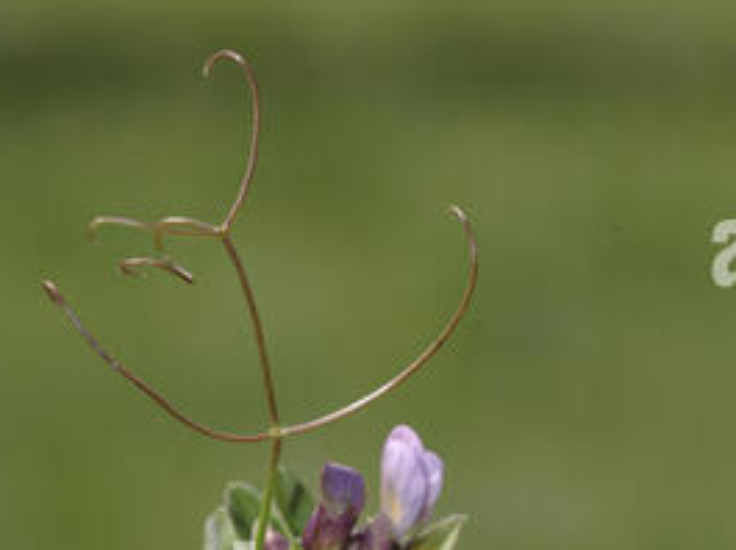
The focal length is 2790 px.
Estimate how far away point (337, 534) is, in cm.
27.0
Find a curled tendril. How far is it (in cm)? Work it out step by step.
Pixel: (245, 290)
Edges: (95, 218), (395, 390)
Size in pixels = sqrt((395 - 95)^2 + (390 - 218)^2) = 346 px
Actual size: about 3.3 cm
Distance = focal length * actual size / size in pixels = 2790 * 3.3 / 346 = 26.6 cm
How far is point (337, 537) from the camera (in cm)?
27.0
